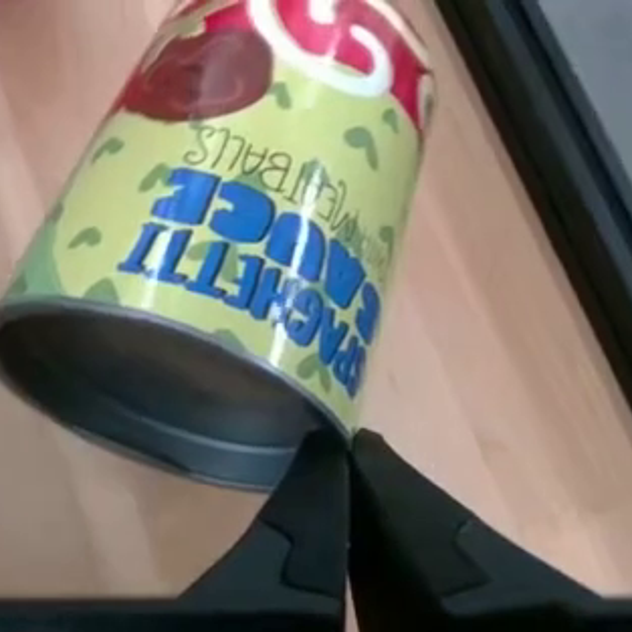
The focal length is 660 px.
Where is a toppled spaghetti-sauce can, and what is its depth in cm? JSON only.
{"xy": [245, 223], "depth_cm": 9.2}
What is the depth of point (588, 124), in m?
0.196
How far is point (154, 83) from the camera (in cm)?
10.7
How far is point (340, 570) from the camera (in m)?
0.063
